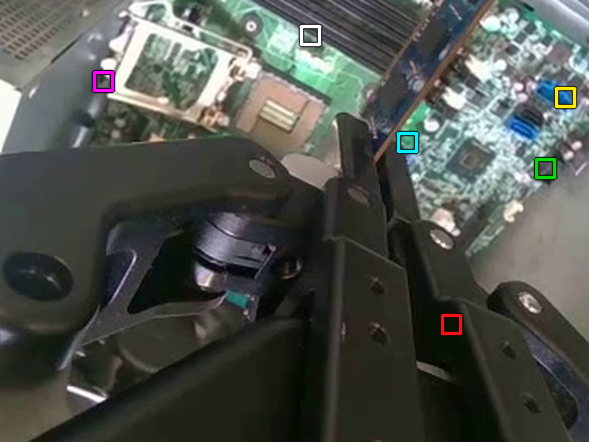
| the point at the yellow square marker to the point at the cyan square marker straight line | 9.0cm |
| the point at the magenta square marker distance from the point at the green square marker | 25.7cm |
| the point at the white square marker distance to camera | 32.8cm |
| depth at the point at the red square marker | 9.6cm |
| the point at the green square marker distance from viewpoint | 36.5cm |
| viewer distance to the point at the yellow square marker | 33.9cm |
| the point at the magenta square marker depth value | 36.3cm |
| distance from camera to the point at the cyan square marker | 36.5cm |
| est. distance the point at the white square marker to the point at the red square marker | 25.8cm |
